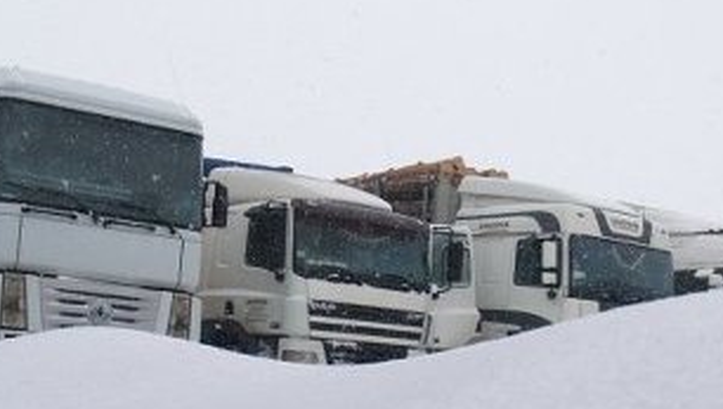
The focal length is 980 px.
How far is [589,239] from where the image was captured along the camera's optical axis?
1138 cm

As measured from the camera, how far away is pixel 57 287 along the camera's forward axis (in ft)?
26.1

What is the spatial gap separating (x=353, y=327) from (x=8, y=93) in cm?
395

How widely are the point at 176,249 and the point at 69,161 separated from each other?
1.16 metres

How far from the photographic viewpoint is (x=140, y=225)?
330 inches

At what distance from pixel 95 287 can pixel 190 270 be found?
88cm

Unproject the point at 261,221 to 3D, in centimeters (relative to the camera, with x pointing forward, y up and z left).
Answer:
(987, -17, 101)

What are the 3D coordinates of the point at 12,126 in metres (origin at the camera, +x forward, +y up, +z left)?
(8.00, 0.63, 2.82)

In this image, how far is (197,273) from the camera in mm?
8738

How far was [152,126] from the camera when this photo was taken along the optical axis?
8.57m

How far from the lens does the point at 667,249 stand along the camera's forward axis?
39.9ft

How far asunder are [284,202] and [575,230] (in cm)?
356

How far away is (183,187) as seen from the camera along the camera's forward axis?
8.67 m

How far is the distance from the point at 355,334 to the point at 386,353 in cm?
57

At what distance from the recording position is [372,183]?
46.0 ft

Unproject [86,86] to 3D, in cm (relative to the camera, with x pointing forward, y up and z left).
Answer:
(849, 101, 236)

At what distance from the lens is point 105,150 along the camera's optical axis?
8.32m

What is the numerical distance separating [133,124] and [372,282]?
307cm
